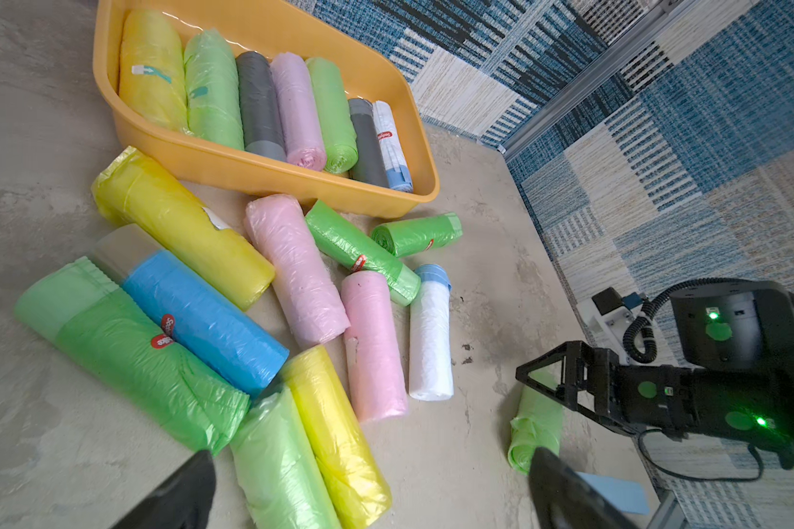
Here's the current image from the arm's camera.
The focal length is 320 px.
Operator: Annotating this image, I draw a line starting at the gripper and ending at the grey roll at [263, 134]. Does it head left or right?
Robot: Left
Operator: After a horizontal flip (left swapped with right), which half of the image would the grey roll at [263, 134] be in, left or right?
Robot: Right
